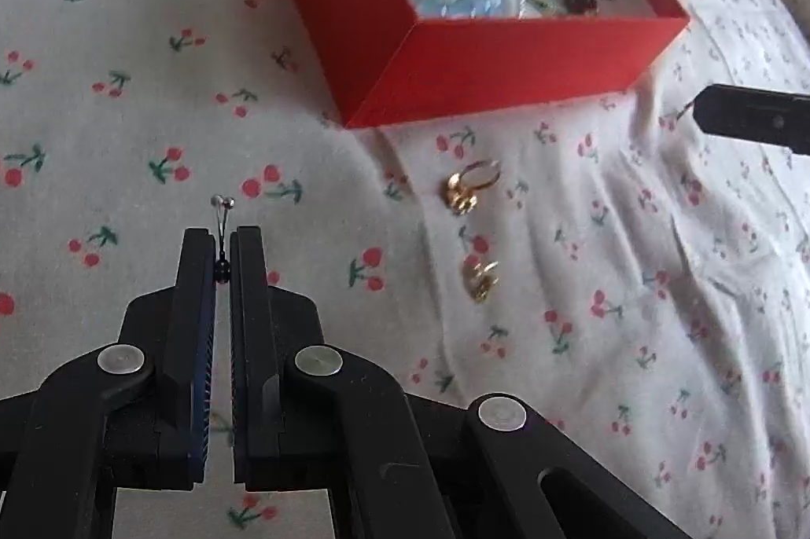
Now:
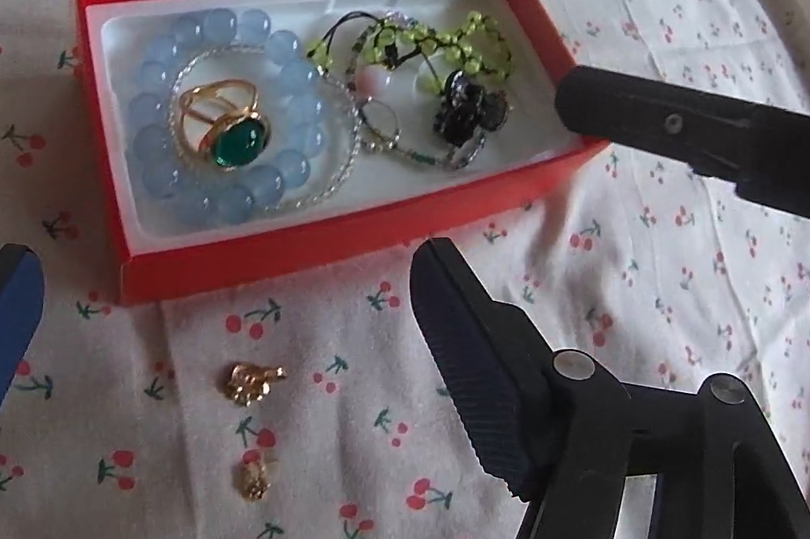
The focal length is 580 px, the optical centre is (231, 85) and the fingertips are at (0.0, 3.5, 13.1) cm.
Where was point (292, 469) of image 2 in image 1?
[504, 275]
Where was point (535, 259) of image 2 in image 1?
[636, 133]
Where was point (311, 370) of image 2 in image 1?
[504, 187]
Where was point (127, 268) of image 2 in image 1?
[409, 37]
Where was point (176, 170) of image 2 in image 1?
out of view
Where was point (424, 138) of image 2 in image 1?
[561, 6]
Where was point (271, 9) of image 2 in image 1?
out of view
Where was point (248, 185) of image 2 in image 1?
[470, 2]
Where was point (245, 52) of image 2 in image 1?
out of view
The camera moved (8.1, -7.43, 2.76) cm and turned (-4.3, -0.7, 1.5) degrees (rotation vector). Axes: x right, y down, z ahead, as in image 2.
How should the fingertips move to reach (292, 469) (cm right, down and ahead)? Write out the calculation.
In image 1: (504, 275)
Lens distortion: too large to triangulate
Estimated depth ~ 15.7 cm
Right of the camera ~ 2.0 cm
Down from the camera ~ 12.4 cm
Offset = (right, down, depth) - fingertips = (2.0, 12.4, 15.7) - (0.0, 3.5, 13.1) = (2.0, 8.9, 2.6) cm
Between the fingers? no
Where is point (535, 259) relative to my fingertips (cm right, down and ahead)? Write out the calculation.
In image 1: (636, 133)
Lens distortion: too large to triangulate
Estimated depth ~ 21.1 cm
Right of the camera ~ 12.7 cm
Down from the camera ~ 7.3 cm
Offset = (right, down, depth) - fingertips = (12.7, 7.3, 21.1) - (0.0, 3.5, 13.1) = (12.7, 3.8, 8.0) cm
Between the fingers? no
